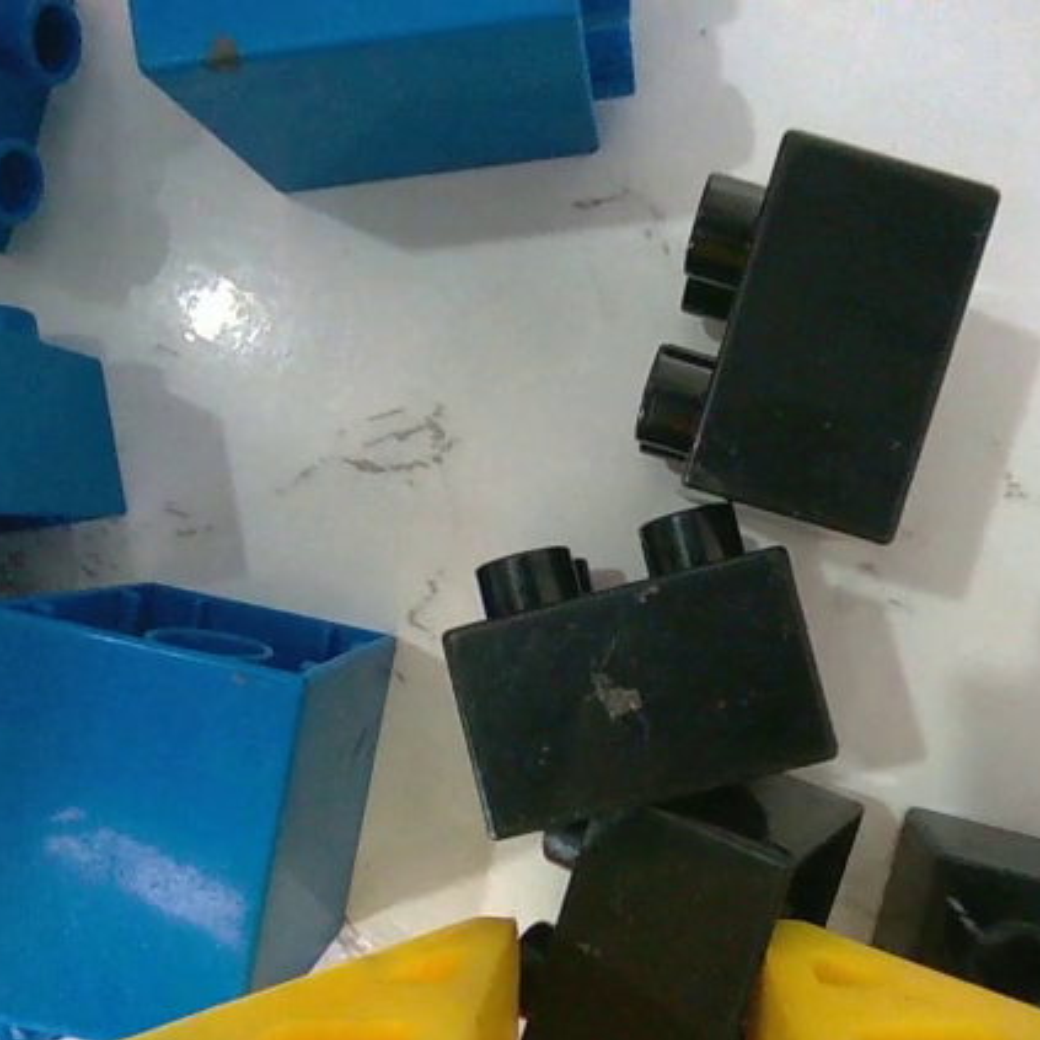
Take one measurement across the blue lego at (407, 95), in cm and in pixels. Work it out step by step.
Physical size ~ 4.6 cm
Endpoints: (168, 95), (628, 95)
Size in the image = 628 - 168 = 460 px
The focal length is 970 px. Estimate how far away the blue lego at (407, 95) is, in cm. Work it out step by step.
Distance from the camera = focal length * physical size / size in the image = 970 * 4.6 / 460 = 9.7 cm
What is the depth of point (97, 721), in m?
0.086
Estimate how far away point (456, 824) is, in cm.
11.8
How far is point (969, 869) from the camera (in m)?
0.099
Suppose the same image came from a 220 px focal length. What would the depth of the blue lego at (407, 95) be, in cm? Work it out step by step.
Distance from the camera = focal length * physical size / size in the image = 220 * 4.6 / 460 = 2.2 cm
